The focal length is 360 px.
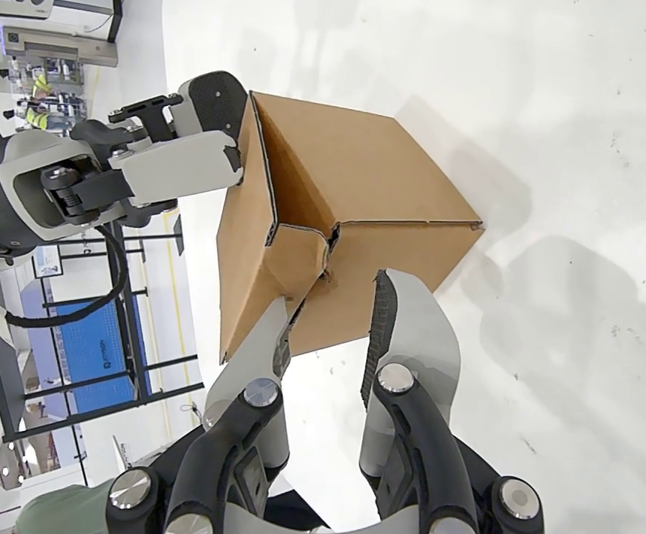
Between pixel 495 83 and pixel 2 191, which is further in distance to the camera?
pixel 2 191

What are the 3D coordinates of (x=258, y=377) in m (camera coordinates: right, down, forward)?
(-0.017, 0.028, 0.091)

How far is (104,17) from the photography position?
3.768 m

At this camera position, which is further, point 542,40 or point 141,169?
point 141,169

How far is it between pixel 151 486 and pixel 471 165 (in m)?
0.158

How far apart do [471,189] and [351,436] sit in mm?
192

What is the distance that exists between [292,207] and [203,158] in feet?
0.173

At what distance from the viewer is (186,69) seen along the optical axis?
1.454ft

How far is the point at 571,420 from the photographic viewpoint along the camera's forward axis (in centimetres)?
12.9

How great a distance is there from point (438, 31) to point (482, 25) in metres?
0.023

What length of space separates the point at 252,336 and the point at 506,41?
0.479 ft

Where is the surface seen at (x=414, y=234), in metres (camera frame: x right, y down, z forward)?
(0.032, -0.011, 0.131)

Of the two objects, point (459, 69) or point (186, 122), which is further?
point (186, 122)

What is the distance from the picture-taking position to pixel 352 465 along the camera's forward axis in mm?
258

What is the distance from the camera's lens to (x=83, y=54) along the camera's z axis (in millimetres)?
4051

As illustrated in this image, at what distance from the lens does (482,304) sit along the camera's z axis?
0.520 feet

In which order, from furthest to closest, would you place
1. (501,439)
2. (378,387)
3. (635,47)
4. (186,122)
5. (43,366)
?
(43,366) > (186,122) > (501,439) > (635,47) > (378,387)

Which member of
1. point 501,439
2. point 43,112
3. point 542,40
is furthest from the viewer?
point 43,112

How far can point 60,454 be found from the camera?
12.855 ft

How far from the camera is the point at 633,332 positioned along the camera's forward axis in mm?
110

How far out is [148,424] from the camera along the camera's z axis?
3.809 m

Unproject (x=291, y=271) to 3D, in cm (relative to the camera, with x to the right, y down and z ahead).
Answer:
(-1.2, 0.2, 12.0)

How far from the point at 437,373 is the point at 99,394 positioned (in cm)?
311.2
